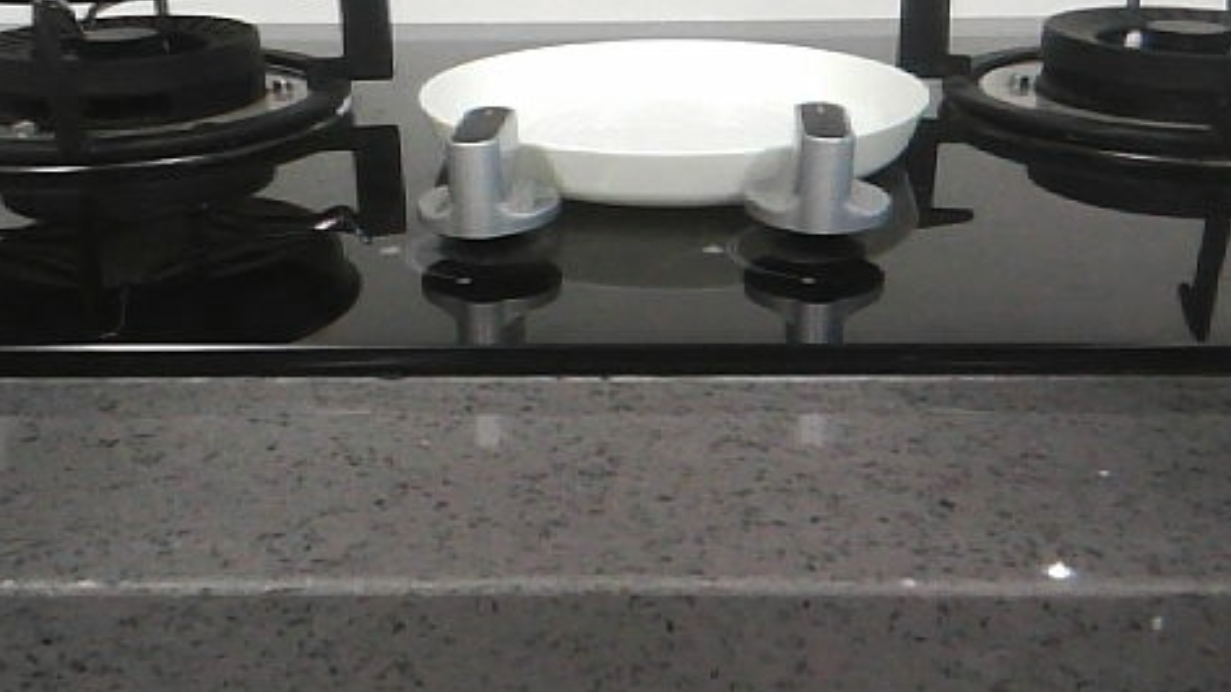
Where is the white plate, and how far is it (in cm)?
(685, 133), 27.2 cm
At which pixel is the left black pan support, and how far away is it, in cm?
(308, 131), 49.2 cm
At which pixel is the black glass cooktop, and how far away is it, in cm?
(389, 248), 83.7 cm
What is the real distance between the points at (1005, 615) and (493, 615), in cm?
9.3
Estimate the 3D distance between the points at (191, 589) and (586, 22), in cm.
61.2
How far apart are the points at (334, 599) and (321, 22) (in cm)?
62.7
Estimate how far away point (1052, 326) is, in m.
0.85
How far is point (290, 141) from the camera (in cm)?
48.5
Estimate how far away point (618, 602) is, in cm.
23.3
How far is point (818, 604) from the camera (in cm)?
23.1
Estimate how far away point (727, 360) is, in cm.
31.0
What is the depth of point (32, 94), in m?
0.48
